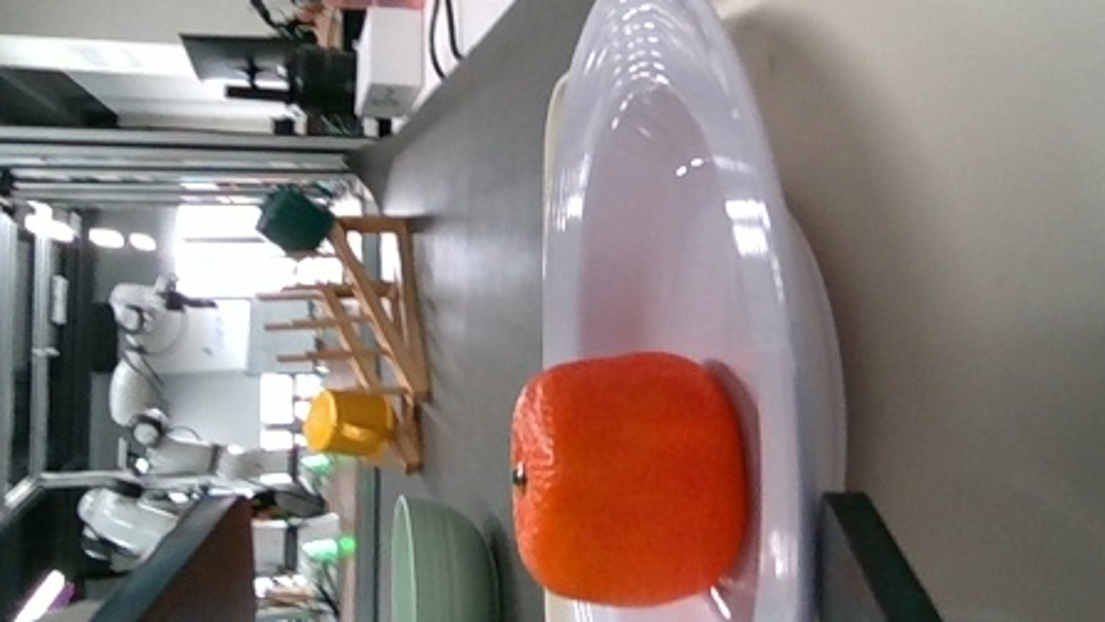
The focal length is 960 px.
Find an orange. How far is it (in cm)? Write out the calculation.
Location: (630, 469)
Opposite edges: (629, 355), (629, 603)
Size in pixels = 603 - 355 = 248 px
Physical size ≈ 6.2 cm
Depth = focal length * physical size / size in pixels = 960 * 6.2 / 248 = 24.0 cm
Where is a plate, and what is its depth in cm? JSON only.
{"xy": [675, 244], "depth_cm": 30.9}
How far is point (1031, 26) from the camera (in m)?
0.168
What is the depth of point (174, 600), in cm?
12.4
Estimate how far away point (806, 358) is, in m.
0.170
